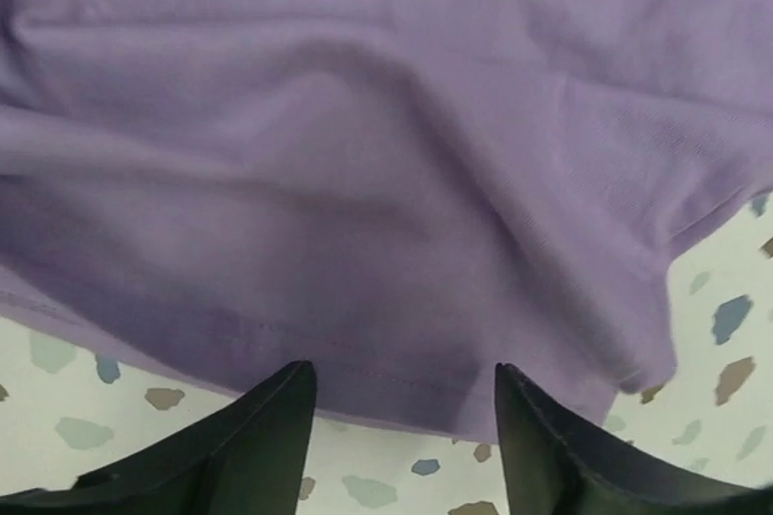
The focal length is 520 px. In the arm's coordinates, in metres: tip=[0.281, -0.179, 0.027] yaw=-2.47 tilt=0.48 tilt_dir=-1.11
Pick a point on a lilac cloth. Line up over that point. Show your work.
Lilac cloth: at (406, 175)
Where the gripper would land: (400, 350)
Error right in the image: about 0.002 m
Error up in the image: about 0.054 m
Image right, in the arm's axes = (cos(yaw), sin(yaw)) = (cos(-2.47), sin(-2.47)) = (-0.783, -0.622)
Image up, in the arm's axes = (-sin(yaw), cos(yaw)) = (0.622, -0.783)
Move = error right * image right + error up * image up = 0.002 * (-0.783, -0.622) + 0.054 * (0.622, -0.783) = (0.032, -0.044) m
New position = tip + move = (0.281, -0.179) + (0.032, -0.044) = (0.313, -0.223) m
Distance to move = sqrt(0.032^2 + (-0.044)^2) = 0.054 m
Lined up before moving (within 0.02 m)? 0.054 >= 0.02, so no
